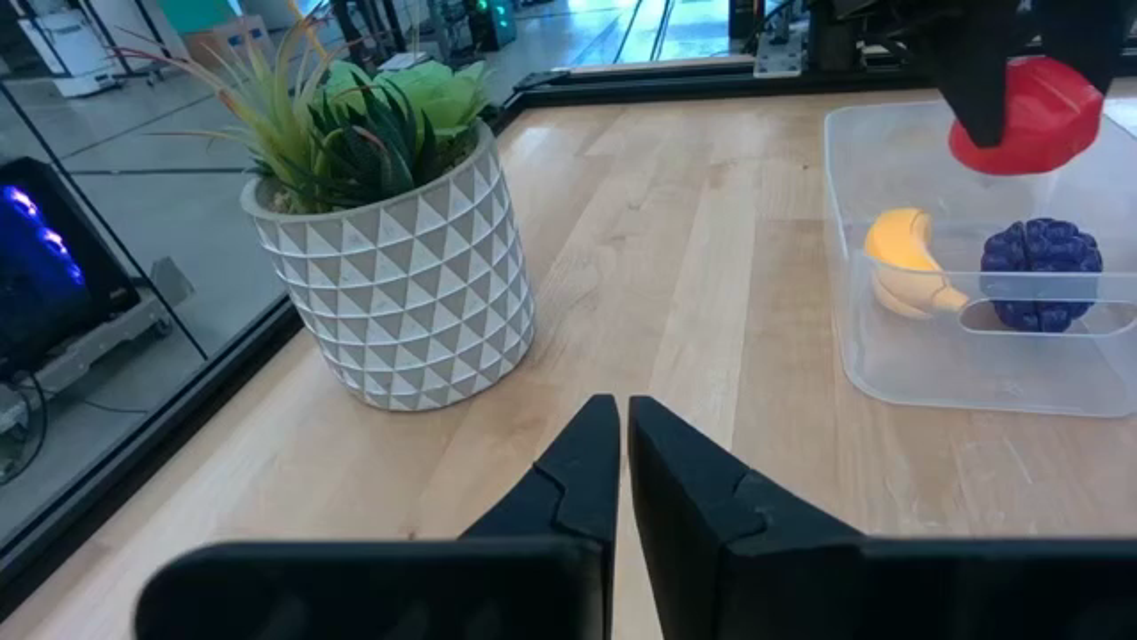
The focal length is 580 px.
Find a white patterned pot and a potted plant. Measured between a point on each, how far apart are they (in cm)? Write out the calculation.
White patterned pot: pixel (400, 269), depth: about 27.5 cm
Potted plant: pixel (377, 203), depth: about 25.6 cm
Difference across the image: about 2.8 cm
Depth difference = 27.5 - 25.6 = 1.9 cm
Distance = sqrt(difference across the image^2 + depth difference^2) = sqrt(2.8^2 + 1.9^2) = 3.4 cm
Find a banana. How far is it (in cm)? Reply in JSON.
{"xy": [917, 294], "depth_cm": 24.5}
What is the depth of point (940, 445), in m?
0.263
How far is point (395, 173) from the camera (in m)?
0.254
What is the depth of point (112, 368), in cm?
185.1
